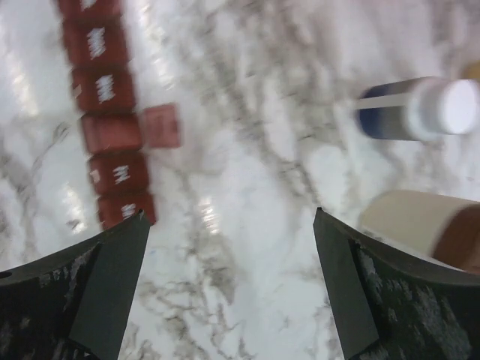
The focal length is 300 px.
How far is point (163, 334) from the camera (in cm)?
26.0
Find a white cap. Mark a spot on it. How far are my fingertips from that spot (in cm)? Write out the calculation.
Where the fingertips would meet: at (229, 220), depth ≈ 14.9 cm
White cap: at (457, 99), depth ≈ 20.5 cm
Forward = object depth − fingertip depth = 20.5 − 14.9 = 5.6 cm
Right of the fingertips ≈ 15.8 cm
Down from the fingertips ≈ -7.8 cm
Total distance = √(forward² + right² + down²) = √(5.6² + 15.8² + (-7.8)²) = 18.5 cm
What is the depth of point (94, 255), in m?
0.096
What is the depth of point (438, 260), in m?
0.219
